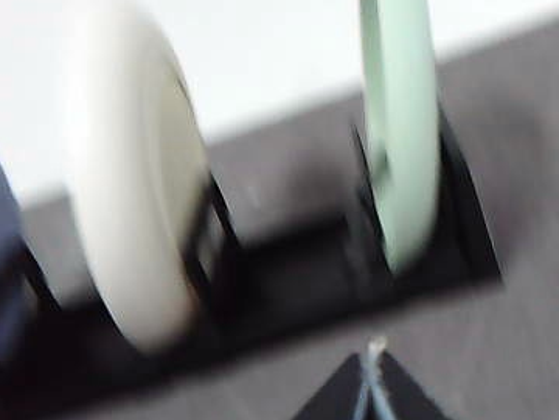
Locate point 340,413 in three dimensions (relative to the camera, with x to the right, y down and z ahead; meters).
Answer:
(0.009, 0.030, 0.101)

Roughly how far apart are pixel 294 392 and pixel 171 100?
17.9 cm

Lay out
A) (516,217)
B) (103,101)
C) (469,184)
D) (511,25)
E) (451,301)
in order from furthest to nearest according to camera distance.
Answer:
(511,25) > (516,217) > (451,301) > (469,184) > (103,101)

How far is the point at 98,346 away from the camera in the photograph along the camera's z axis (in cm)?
49.5

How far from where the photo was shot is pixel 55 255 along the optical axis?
69.0 centimetres

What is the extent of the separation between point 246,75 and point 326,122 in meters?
0.098

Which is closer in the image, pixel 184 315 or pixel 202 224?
pixel 184 315

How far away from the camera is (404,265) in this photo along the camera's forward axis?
0.389m

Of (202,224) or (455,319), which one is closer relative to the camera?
(455,319)

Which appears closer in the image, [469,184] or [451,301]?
[469,184]

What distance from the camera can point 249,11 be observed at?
70.9 centimetres

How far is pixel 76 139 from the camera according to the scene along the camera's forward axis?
1.104 ft

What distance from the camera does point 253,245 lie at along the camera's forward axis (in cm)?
50.7

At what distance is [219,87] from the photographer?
75.3 cm

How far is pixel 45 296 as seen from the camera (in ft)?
1.727

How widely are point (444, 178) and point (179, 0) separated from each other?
42.5 centimetres

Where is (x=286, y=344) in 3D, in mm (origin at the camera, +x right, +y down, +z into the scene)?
(4, 80, 418)

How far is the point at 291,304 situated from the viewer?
44.6cm

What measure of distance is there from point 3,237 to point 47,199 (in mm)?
345

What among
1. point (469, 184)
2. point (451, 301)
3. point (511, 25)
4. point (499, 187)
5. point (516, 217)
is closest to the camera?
point (469, 184)

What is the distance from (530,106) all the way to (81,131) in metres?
0.377

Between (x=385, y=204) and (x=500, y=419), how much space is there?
0.418ft

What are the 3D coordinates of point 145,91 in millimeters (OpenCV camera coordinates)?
(-66, -59, 366)
